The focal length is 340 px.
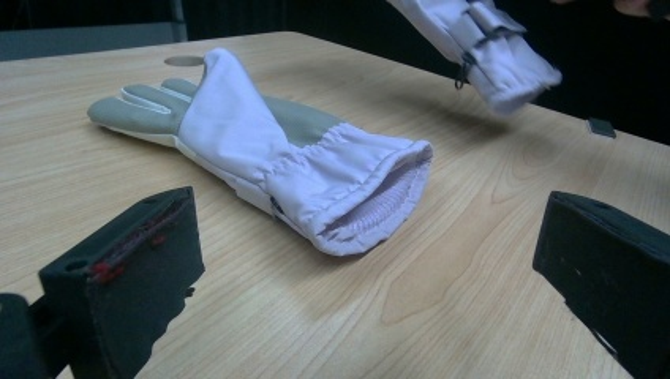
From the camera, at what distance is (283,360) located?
0.426ft

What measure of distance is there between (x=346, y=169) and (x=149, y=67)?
0.33m

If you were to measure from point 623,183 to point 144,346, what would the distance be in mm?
332

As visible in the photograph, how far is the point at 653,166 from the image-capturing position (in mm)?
299

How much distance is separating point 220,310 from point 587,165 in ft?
1.01

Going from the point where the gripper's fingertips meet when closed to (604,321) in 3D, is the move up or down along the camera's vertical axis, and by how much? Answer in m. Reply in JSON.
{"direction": "down", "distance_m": 0.019}

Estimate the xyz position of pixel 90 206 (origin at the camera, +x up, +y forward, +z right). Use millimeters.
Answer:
(-9, 191, -137)

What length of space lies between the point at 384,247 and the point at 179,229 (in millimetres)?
126

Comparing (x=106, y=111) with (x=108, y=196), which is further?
(x=106, y=111)

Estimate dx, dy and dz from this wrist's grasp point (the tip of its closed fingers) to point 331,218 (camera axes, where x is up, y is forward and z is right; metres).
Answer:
(-0.006, 0.041, -0.011)

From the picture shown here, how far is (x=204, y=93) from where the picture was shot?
0.760 feet

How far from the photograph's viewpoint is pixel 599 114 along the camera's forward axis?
0.40 m

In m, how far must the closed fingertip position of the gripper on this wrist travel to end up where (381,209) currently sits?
0.08

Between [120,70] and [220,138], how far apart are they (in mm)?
264

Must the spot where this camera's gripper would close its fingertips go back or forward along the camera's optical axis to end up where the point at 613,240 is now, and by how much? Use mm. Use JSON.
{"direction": "back", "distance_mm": 48}

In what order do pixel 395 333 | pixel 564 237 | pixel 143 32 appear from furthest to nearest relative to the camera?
pixel 143 32 → pixel 395 333 → pixel 564 237

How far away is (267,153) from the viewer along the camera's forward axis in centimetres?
19.4

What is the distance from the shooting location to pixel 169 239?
0.246ft

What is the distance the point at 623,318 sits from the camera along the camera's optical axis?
0.212 ft

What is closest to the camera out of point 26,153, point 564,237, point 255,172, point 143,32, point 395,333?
point 564,237

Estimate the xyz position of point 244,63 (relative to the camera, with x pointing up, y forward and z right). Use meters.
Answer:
(0.161, 0.436, -0.116)

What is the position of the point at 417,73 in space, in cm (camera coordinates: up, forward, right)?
(16.1, 47.4, 11.4)

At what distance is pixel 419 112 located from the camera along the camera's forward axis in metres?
0.35

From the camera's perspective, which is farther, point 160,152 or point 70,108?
point 70,108

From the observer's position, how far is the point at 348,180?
0.18m

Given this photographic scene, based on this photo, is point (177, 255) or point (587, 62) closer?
point (177, 255)

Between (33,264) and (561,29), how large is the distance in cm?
52.8
